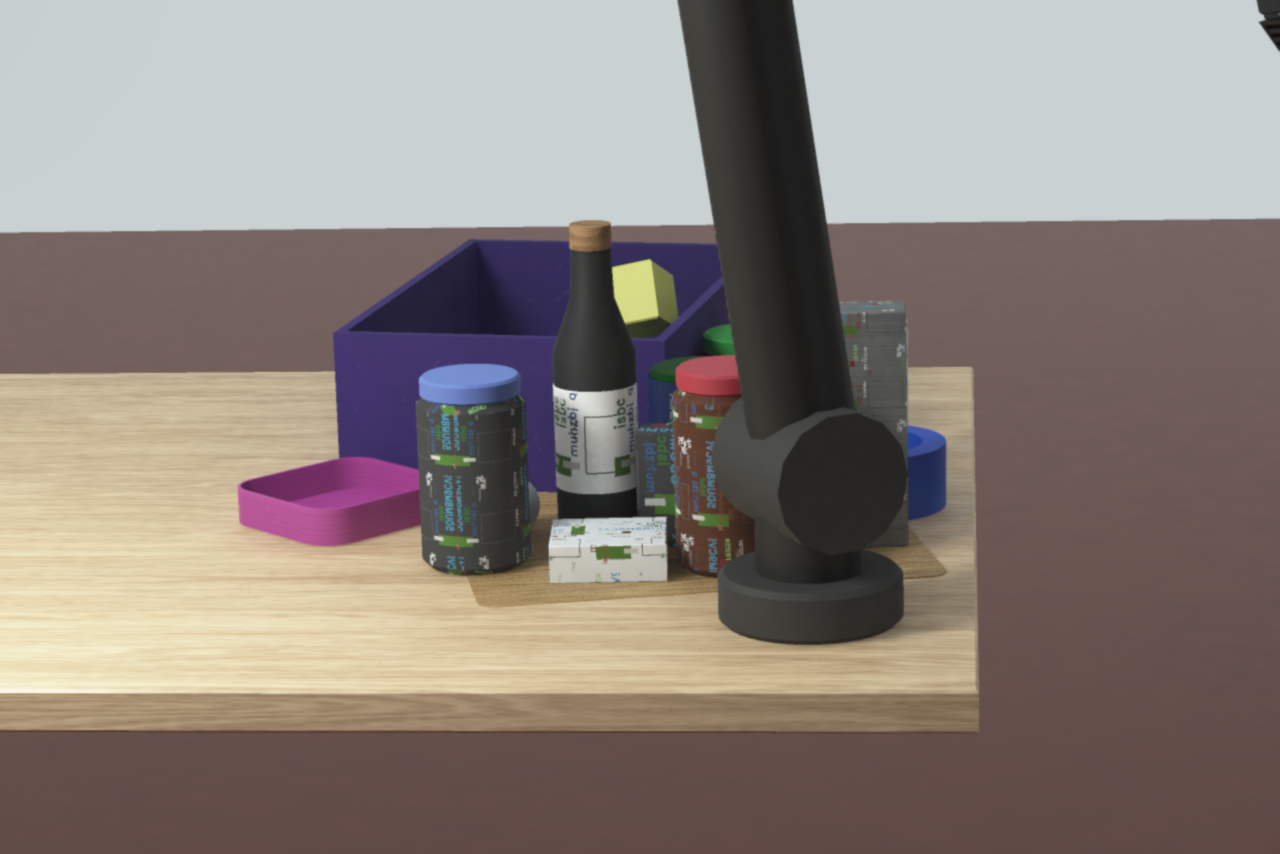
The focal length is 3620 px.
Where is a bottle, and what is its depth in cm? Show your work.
Pixel: (594, 388)
Endpoints: (589, 220), (598, 517)
Span in pixels = √((598 - 589)² + (517 - 220)²) = 297 px
Real span ≈ 21.4 cm
Distance = focal length · real span / span in pixels = 3620 · 21.4 / 297 = 260.8 cm
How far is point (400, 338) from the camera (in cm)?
275.6
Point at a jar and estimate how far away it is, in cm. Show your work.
Pixel: (473, 469)
Endpoints: (469, 364), (477, 575)
Span in pixels = √((477 - 469)² + (575 - 364)²) = 211 px
Real span ≈ 14.8 cm
Distance = focal length · real span / span in pixels = 3620 · 14.8 / 211 = 253.9 cm
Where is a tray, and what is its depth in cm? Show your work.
Pixel: (332, 501)
Endpoints: (239, 512), (418, 492)
Span in pixels = √((418 - 239)² + (512 - 492)²) = 180 px
Real span ≈ 13.5 cm
Distance = focal length · real span / span in pixels = 3620 · 13.5 / 180 = 271.5 cm
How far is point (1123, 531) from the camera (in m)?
4.996
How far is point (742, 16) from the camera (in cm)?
227.0
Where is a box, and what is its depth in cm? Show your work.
Pixel: (608, 550)
Endpoints: (549, 551), (667, 549)
Span in pixels = √((667 - 549)² + (551 - 549)²) = 118 px
Real span ≈ 8.2 cm
Distance = focal length · real span / span in pixels = 3620 · 8.2 / 118 = 251.6 cm
